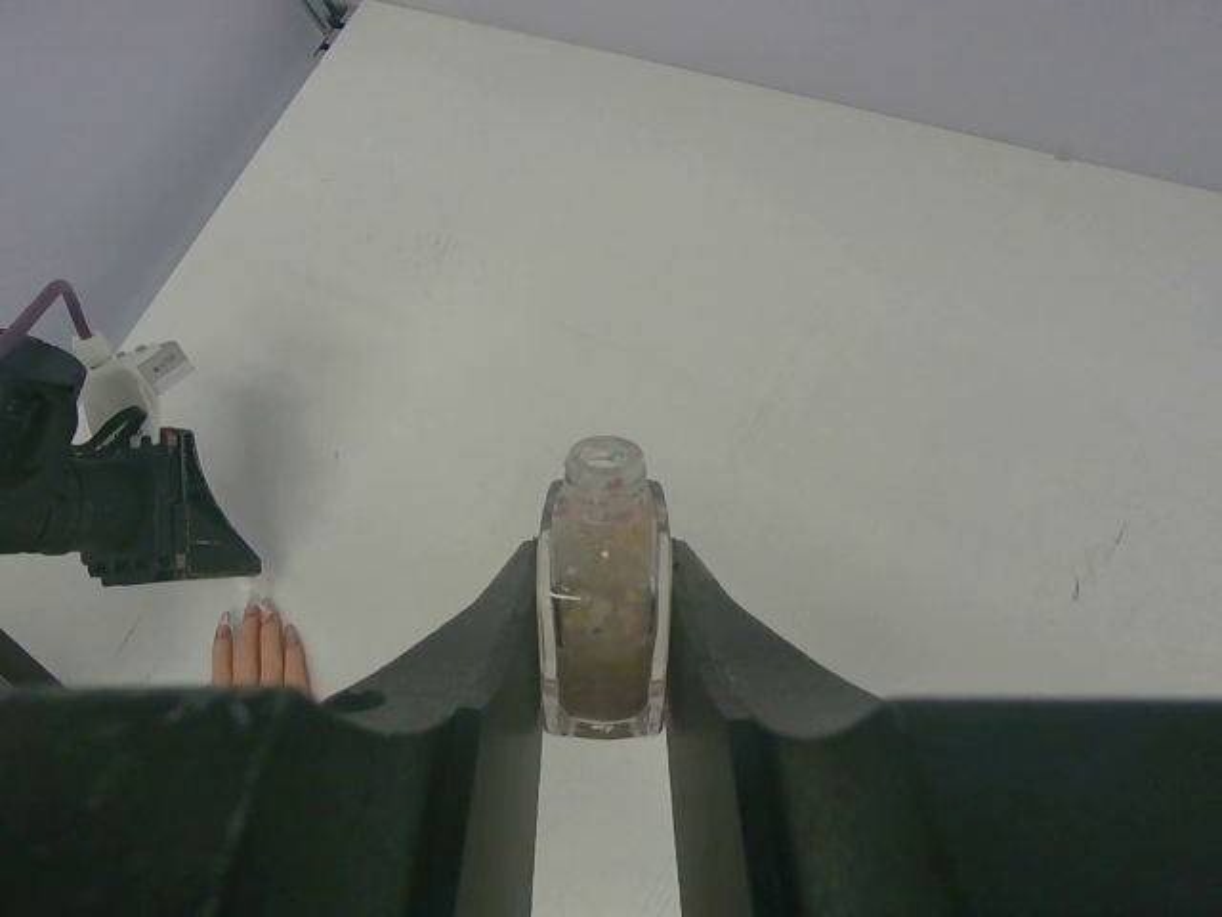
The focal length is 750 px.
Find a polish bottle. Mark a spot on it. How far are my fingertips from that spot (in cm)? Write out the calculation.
Where the fingertips would meet: at (606, 556), depth ≈ 14.9 cm
Polish bottle: at (604, 640), depth ≈ 11.4 cm
Forward = object depth − fingertip depth = 11.4 − 14.9 = -3.5 cm
Right of the fingertips ≈ 0.0 cm
Down from the fingertips ≈ 0.9 cm
Distance = √(forward² + right² + down²) = √((-3.5)² + 0.0² + 0.9²) = 3.6 cm
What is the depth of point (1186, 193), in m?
0.489
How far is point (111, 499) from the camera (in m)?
0.449
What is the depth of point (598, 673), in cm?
11.5
